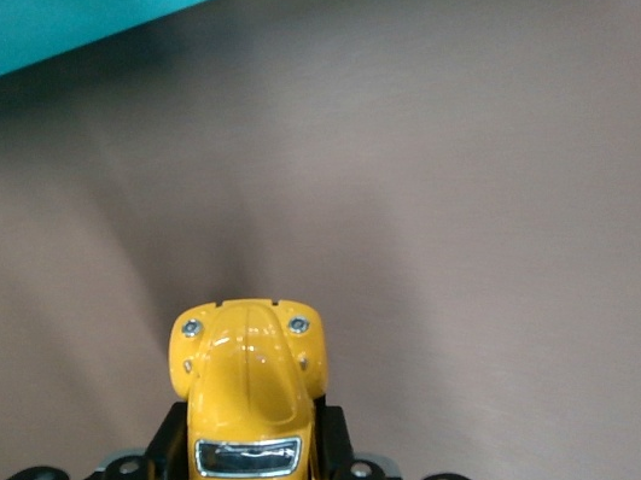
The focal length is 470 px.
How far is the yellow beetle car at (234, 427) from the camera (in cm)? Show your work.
Physical span ≈ 3.5 cm
Edge pixels: (187, 427), (313, 427)
Span in the image = 313 - 187 = 126 px
Depth = focal length · physical span / span in the image = 470 · 3.5 / 126 = 13.1 cm
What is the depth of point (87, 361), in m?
0.234
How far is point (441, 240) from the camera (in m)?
0.210
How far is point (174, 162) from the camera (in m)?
0.206
